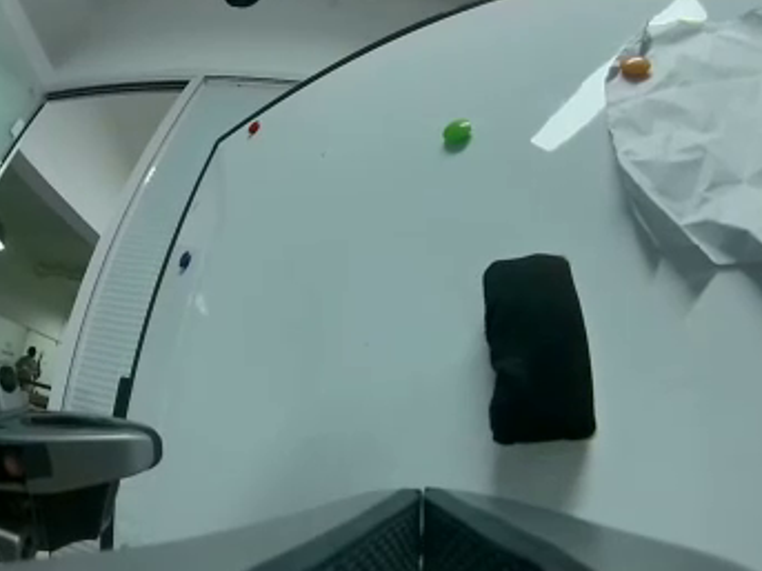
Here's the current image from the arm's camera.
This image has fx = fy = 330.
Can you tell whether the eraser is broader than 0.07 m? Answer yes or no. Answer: no
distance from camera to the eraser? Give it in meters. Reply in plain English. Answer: Around 0.174 m.
